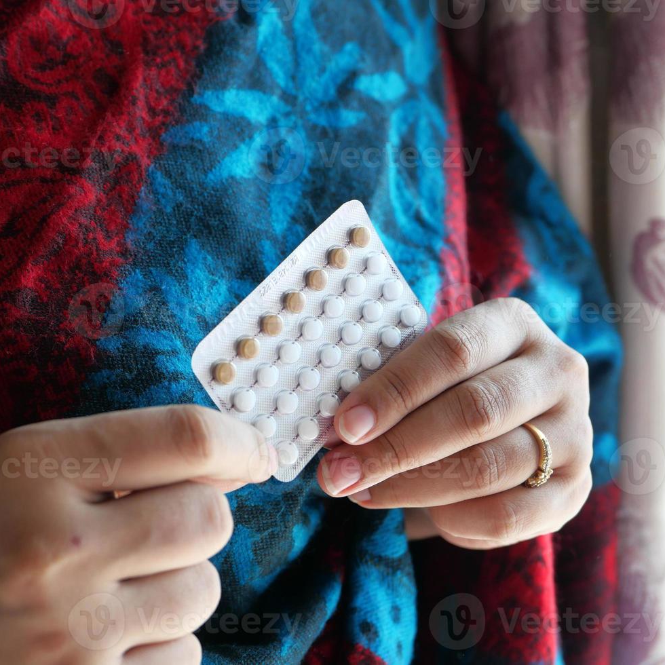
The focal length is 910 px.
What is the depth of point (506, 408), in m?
0.336
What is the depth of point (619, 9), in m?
0.463
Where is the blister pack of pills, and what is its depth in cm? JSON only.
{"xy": [309, 337], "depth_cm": 33.3}
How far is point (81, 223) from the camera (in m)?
0.325
